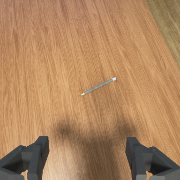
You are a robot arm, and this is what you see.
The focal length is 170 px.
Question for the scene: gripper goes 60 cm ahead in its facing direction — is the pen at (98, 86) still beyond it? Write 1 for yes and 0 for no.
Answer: 0
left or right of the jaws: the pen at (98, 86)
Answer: Right, no doubt.
